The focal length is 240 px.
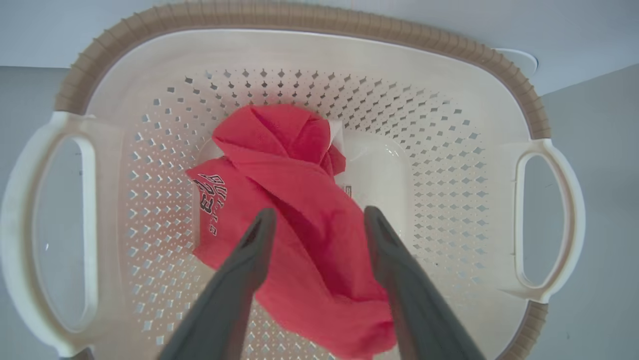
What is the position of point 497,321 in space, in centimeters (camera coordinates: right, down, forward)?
(11.5, 8.3, 15.4)

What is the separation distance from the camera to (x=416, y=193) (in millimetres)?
227

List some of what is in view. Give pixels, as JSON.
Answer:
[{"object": "basket", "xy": [299, 17]}]

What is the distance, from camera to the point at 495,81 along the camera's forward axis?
14.5cm

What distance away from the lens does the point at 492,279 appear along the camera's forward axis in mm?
163

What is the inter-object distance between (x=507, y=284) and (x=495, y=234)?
0.032 m

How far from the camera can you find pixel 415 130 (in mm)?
212

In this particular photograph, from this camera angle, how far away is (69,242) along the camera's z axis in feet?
0.544

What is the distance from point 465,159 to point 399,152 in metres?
0.066

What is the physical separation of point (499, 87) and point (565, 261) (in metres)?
0.106

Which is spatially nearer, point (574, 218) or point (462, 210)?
point (574, 218)

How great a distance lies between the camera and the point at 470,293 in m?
0.174

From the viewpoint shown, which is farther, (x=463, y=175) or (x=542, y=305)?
(x=463, y=175)

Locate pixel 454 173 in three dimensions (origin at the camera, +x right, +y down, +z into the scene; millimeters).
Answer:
(106, -17, 192)

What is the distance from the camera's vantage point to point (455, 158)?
19.1 centimetres

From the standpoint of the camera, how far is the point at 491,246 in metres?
0.166

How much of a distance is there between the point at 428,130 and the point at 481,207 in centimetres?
7.3
